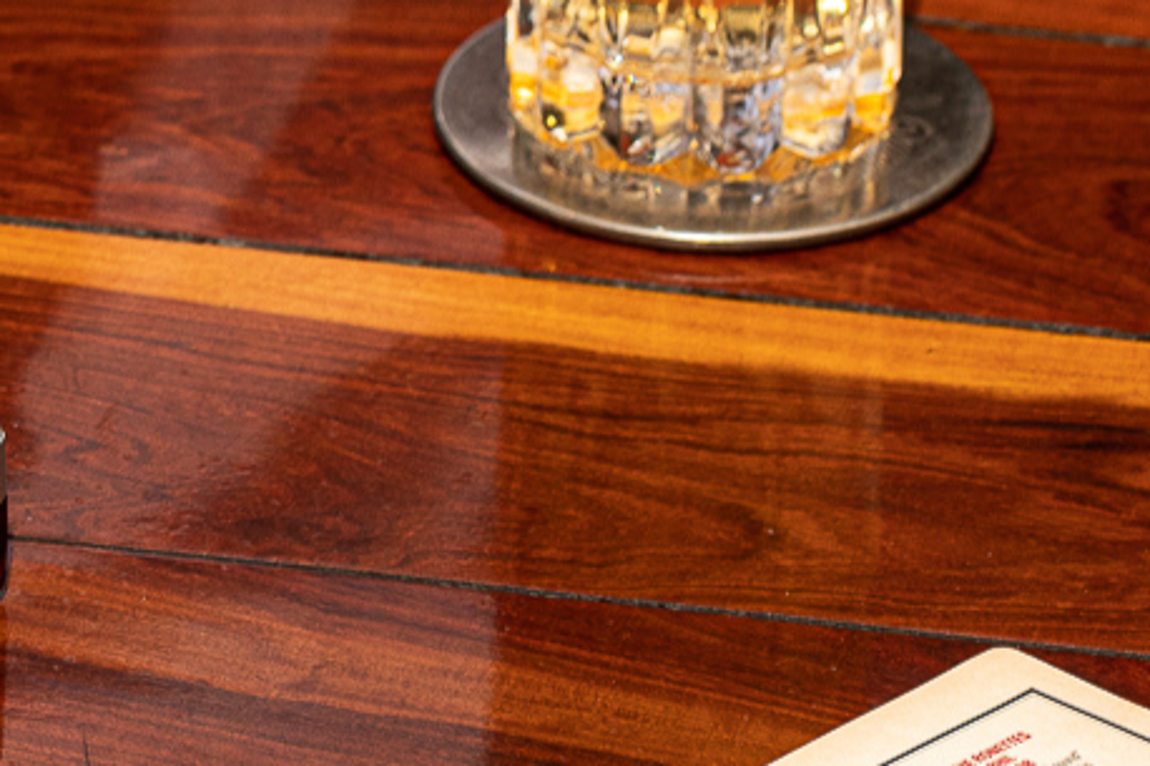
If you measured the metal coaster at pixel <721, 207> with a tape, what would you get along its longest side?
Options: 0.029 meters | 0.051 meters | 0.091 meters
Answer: 0.091 meters
